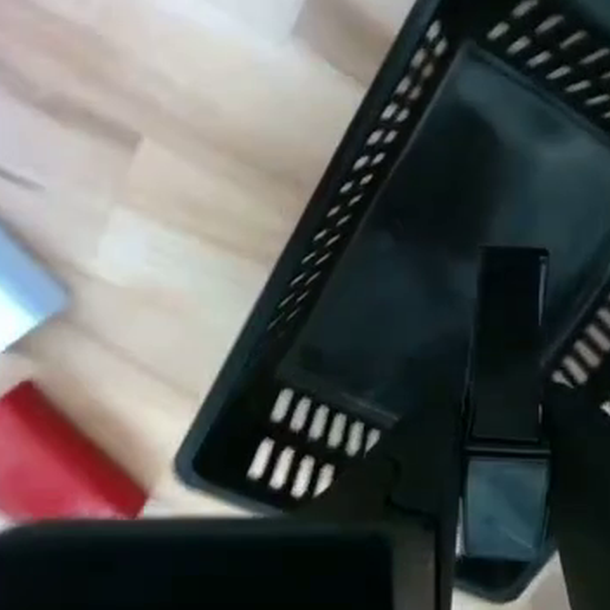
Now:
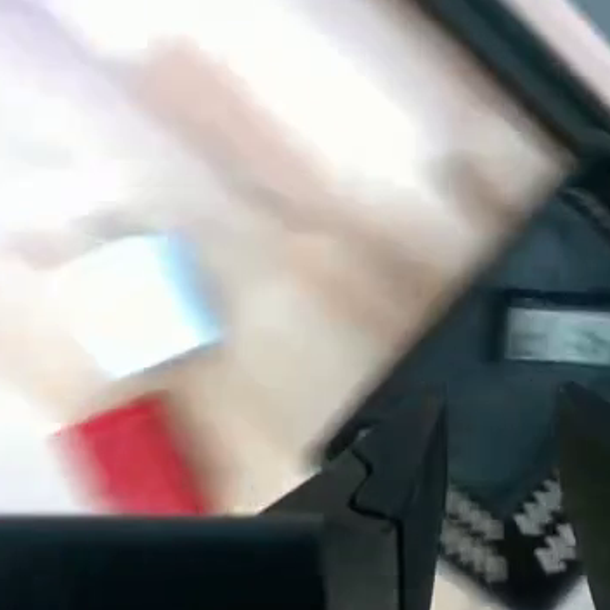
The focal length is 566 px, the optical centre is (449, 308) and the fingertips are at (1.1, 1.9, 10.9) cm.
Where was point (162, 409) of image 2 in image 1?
[42, 400]
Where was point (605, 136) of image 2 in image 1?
out of view
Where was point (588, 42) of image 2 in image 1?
out of view
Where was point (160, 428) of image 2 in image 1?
[52, 422]
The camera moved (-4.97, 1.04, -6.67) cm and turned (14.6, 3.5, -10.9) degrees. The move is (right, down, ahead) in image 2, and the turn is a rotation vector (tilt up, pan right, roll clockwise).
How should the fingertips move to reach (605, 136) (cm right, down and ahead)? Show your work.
Match in image 1: out of view, so can't triangulate
Depth ≈ 23.5 cm
Right of the camera = (x − centre x) × depth ÷ focal length = (605 − 449) × 23.5 ÷ 566 = 6.5 cm
Down from the camera = (y − centre y) × depth ÷ focal length = (136 − 308) × 23.5 ÷ 566 = -7.1 cm
Offset = (right, down, depth) − fingertips = (6.5, -7.1, 23.5) − (1.1, 1.9, 10.9) = (5.4, -9.0, 12.6) cm
Is that point where the fingertips would close? no
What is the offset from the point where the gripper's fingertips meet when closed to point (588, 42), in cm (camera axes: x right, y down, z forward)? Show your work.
Match in image 1: out of view, so can't triangulate
Depth ≈ 23.3 cm
Right of the camera = (x − centre x) × depth ÷ focal length = (588 − 449) × 23.3 ÷ 566 = 5.7 cm
Down from the camera = (y − centre y) × depth ÷ focal length = (42 − 308) × 23.3 ÷ 566 = -11.0 cm
Offset = (right, down, depth) − fingertips = (5.7, -11.0, 23.3) − (1.1, 1.9, 10.9) = (4.6, -12.9, 12.4) cm
Is that point where the fingertips would close? no
